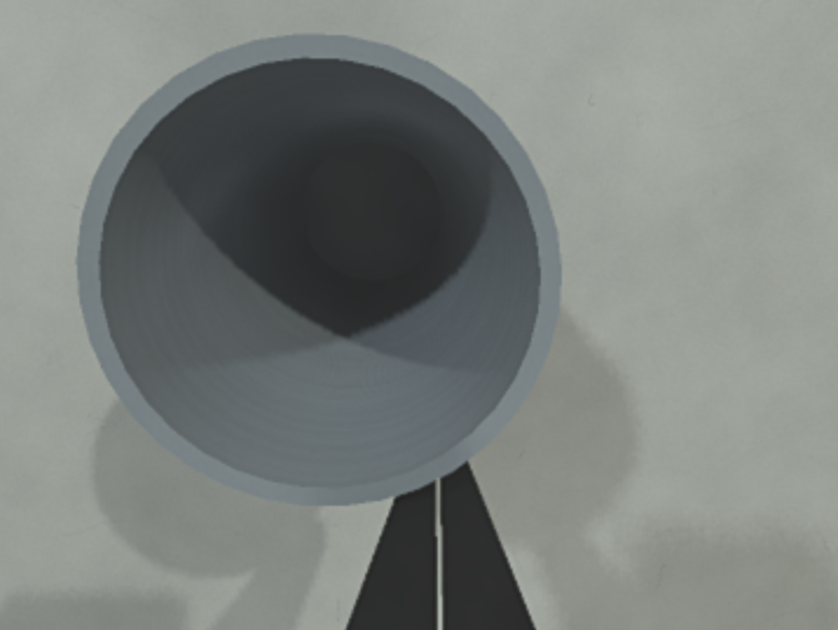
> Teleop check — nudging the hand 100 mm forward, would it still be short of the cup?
nope
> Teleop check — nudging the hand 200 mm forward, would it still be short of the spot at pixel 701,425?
nope
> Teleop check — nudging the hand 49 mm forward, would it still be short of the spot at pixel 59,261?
yep
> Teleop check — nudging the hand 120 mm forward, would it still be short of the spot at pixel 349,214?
nope
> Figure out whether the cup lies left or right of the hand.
From what I can see, left.
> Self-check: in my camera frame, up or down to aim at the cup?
Go up.
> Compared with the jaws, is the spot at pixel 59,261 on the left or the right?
Left, I think.
